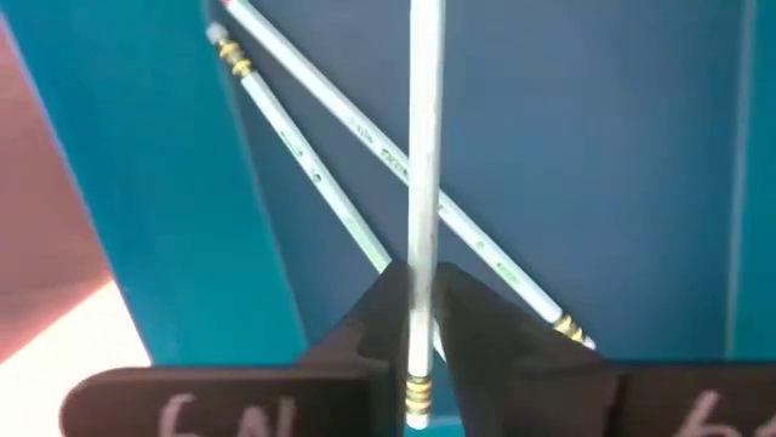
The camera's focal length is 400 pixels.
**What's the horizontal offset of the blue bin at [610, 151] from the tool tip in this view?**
0.065 m to the right

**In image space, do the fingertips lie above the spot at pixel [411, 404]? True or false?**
true

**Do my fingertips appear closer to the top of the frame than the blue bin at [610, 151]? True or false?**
false

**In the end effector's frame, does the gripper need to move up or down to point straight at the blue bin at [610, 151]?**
up

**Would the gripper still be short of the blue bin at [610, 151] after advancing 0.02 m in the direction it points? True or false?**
true

